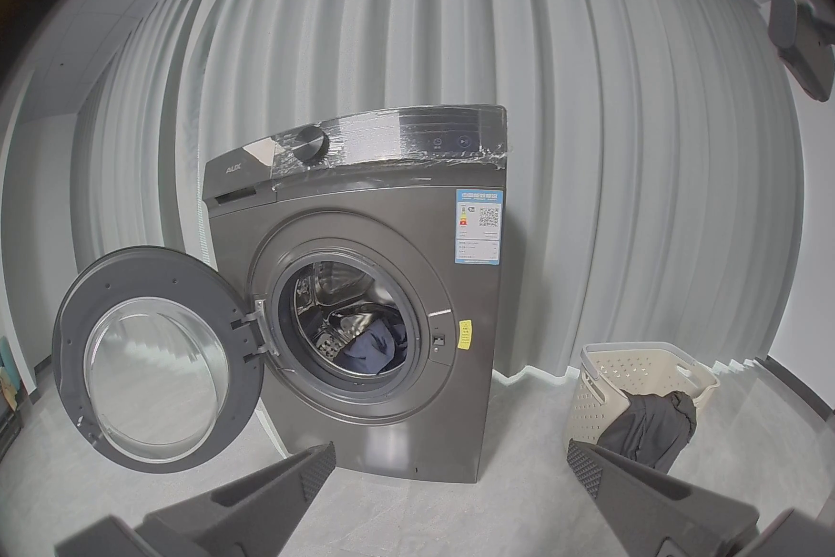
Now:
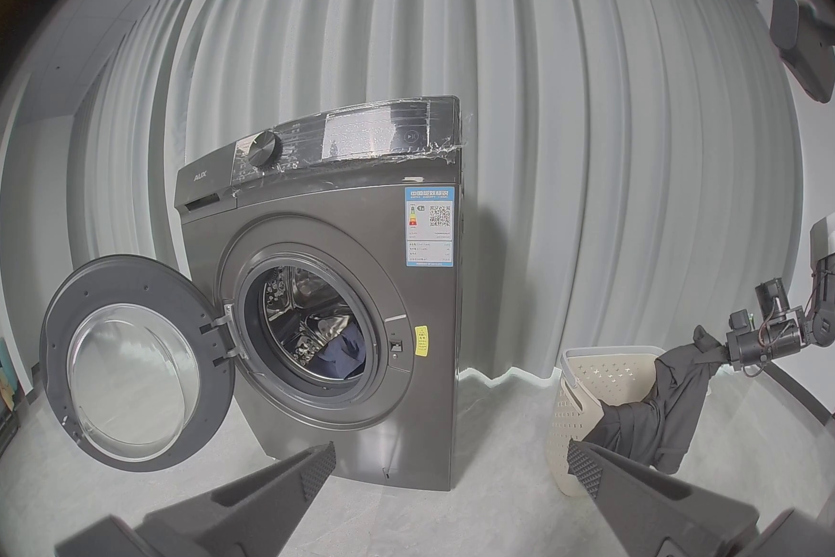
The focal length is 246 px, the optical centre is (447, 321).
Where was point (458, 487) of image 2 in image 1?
[483, 479]
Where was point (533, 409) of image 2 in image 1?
[548, 405]
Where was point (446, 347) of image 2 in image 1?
[488, 340]
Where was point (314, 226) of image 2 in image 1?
[361, 222]
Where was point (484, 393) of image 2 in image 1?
[500, 390]
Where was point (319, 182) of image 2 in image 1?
[368, 180]
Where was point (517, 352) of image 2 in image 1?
[532, 350]
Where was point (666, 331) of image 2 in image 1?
[675, 329]
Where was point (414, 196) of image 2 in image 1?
[465, 198]
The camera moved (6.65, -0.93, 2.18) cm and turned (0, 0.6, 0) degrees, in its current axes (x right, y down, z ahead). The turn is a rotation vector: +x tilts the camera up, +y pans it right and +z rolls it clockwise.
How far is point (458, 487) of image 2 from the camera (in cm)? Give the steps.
Match in image 1: (483, 479)
Lens distortion: too large to triangulate
Depth ≈ 62.0 cm
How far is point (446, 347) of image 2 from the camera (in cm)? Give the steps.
Match in image 1: (488, 340)
Lens distortion: small
Corrected for the turn = (488, 340) rotated by (0, -0.6, 0) degrees = (485, 340)
Disparity in x = 485 - 446 = 39 px
Pixels from centre = 485 - 447 = 38 px
Depth = (focal length · move right - pixels from centre · move ahead) / disparity = (246 · 6.65 - 38 · 2.18) / 39 = (1635.9 - 82.84) / 39 = 1553.06 / 39 = 39.8 cm
